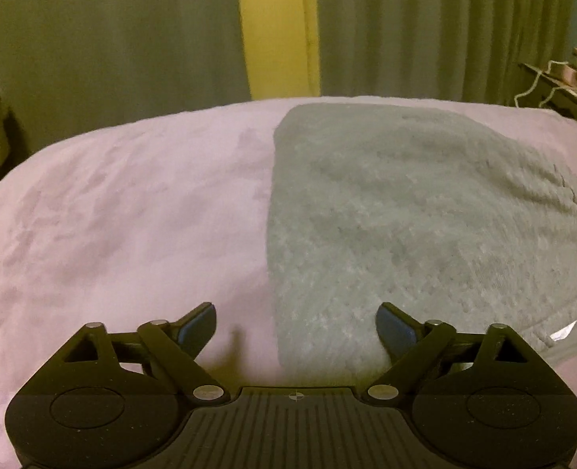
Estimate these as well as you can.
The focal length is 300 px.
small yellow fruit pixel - not visible
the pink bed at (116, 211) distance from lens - 31.0 cm
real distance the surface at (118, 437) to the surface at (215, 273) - 21.3 cm
